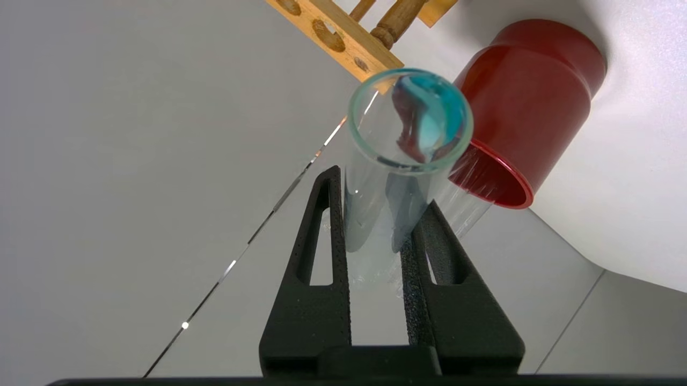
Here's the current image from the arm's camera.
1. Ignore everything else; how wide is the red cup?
0.074 m
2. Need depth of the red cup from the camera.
0.183 m
